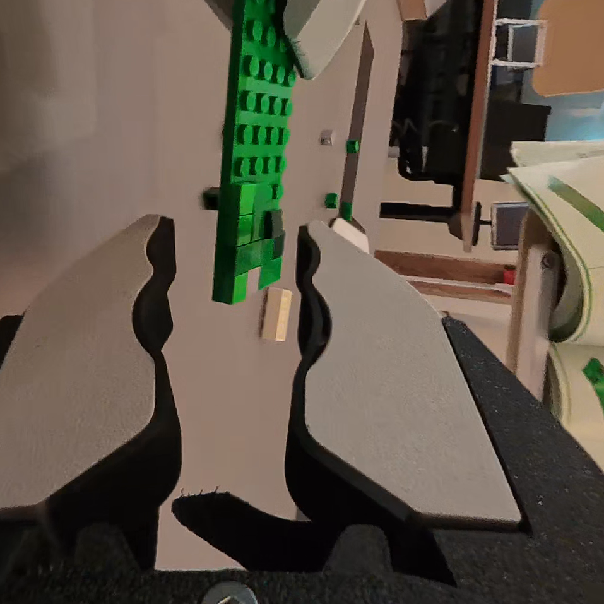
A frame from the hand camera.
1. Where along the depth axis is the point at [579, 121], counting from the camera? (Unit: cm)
381.2 cm
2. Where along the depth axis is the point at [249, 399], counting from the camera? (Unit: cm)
31.4 cm
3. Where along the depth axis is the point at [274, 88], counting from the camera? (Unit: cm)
13.4 cm
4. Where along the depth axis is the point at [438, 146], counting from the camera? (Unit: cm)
173.1 cm
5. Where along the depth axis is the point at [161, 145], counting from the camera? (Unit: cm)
19.2 cm
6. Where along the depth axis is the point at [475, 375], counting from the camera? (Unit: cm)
8.7 cm
